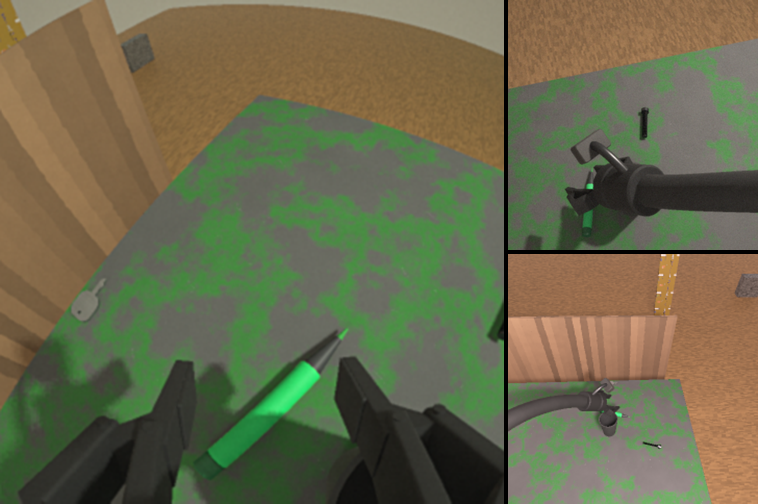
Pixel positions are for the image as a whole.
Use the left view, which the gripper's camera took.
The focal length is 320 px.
Q: For a student exercise: find the displacement, in the gripper frame, from the fingertips to the marker at (267, 412).
A: right: 0.005 meters / down: 0.061 meters / forward: 0.052 meters
Q: Is the target, the key at (87, 303), left or right of where the fingers are?
A: left
Q: remaining end effector advance to the key at (87, 303)?
A: 0.143 meters
